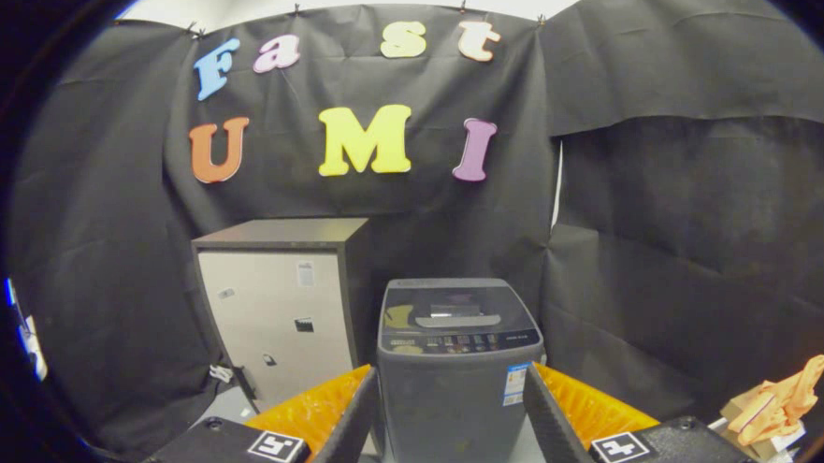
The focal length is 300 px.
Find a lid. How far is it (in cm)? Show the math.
Position in the image: (451, 316)
Opposite edges: (382, 316), (529, 316)
Size in the image = 529 - 382 = 147 px
Real size ~ 40.0 cm
Depth = focal length * real size / size in the image = 300 * 40.0 / 147 = 81.6 cm
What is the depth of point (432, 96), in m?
1.050
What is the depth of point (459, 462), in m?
0.882
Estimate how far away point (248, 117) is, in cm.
88.6
